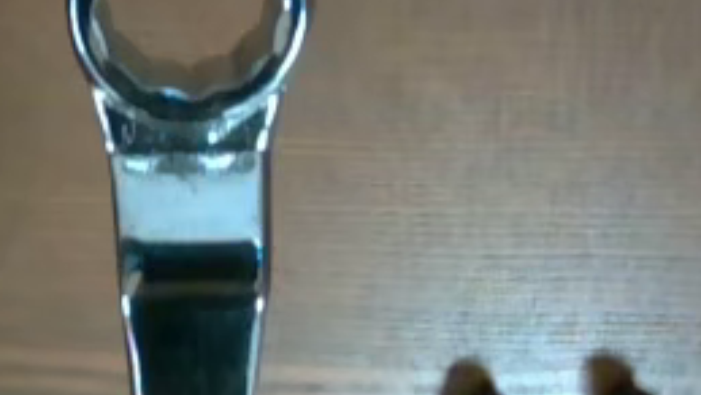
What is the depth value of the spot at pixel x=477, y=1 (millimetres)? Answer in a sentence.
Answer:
The range from the camera to the spot at pixel x=477, y=1 is 199 mm.
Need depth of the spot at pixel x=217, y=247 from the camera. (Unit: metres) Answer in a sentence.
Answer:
The spot at pixel x=217, y=247 lies at roughly 0.07 m from the camera.
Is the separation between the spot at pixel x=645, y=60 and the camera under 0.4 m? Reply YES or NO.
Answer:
YES
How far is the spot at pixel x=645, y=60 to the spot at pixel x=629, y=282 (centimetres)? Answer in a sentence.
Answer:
The distance separating the spot at pixel x=645, y=60 and the spot at pixel x=629, y=282 is roughly 5 cm.
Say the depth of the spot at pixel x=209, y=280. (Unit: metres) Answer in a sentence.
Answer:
From where the picture was taken, the spot at pixel x=209, y=280 is about 0.07 m away.
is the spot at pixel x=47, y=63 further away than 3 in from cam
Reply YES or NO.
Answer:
YES
